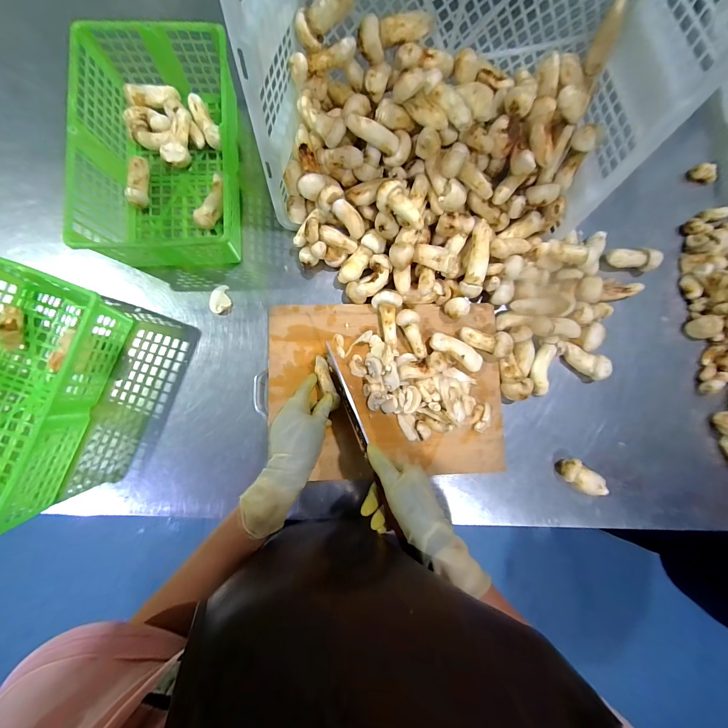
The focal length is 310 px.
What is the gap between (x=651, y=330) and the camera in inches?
22.84

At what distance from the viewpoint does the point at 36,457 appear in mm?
394

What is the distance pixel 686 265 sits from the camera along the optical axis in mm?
582

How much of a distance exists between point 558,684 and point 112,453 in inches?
23.25

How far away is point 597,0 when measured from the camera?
0.364m

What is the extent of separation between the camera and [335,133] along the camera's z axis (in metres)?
0.419

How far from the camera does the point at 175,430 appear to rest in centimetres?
48.8

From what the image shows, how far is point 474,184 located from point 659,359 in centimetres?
48.7

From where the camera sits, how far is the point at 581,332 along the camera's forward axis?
52.6 cm

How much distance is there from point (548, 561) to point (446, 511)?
1.109 metres

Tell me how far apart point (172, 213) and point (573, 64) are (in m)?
0.624

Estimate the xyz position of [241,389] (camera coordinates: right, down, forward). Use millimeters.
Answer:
(-198, 42, 500)

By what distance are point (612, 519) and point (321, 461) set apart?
492 millimetres

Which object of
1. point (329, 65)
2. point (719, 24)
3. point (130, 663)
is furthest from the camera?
point (329, 65)

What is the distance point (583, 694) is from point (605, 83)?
2.168ft

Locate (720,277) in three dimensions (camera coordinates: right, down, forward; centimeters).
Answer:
(62.0, -15.1, 53.8)

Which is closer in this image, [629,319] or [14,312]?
[14,312]

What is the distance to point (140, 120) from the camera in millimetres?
510

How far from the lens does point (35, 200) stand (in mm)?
540

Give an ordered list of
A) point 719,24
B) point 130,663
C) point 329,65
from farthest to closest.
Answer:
point 329,65 → point 719,24 → point 130,663

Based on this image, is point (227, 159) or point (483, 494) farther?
point (483, 494)

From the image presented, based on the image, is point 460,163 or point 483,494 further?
point 483,494

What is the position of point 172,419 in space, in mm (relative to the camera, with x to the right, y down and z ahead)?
(-302, 88, 488)
